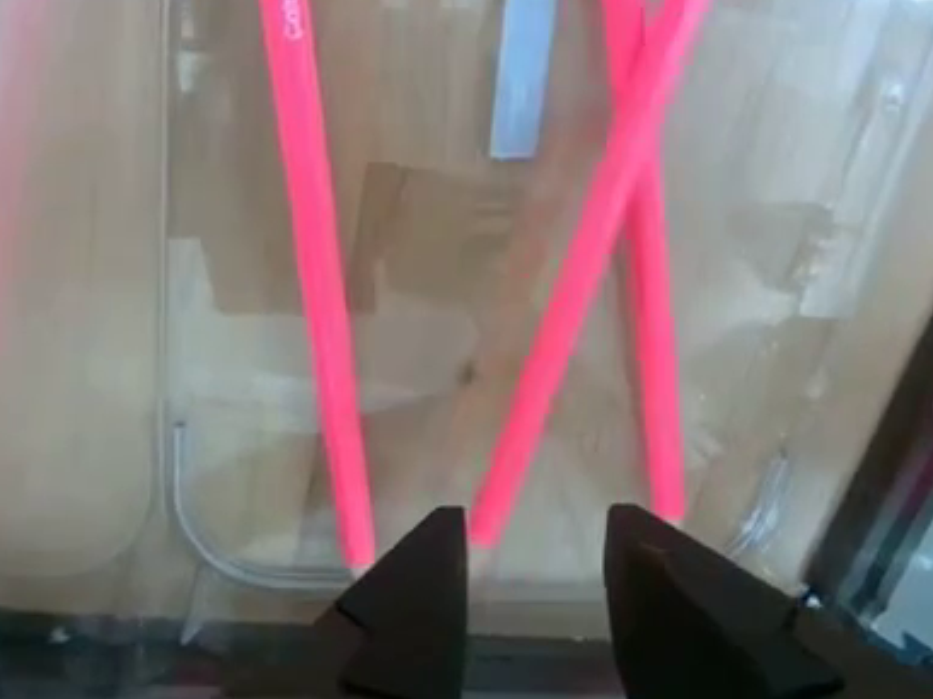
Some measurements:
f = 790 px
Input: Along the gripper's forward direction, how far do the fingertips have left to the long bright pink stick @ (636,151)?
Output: 7.2 centimetres
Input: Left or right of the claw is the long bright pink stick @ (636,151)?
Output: right
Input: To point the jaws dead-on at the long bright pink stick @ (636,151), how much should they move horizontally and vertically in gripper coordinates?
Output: 2.6 centimetres right, then 5.1 centimetres up
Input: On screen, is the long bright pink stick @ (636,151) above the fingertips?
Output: yes
